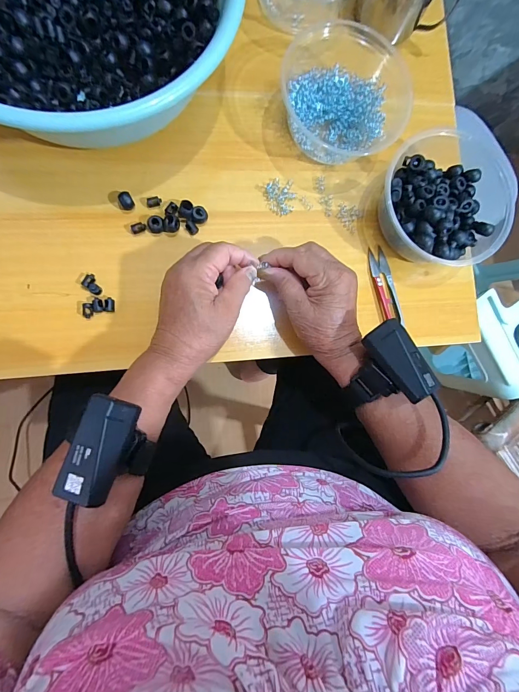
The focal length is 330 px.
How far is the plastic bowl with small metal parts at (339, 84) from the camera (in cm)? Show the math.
Edge pixels: (343, 20), (343, 164)
True size ≈ 15.7 cm
Size in the image = 164 − 20 = 144 px
Depth = focal length × true size / size in the image = 330 × 15.7 / 144 = 36.0 cm
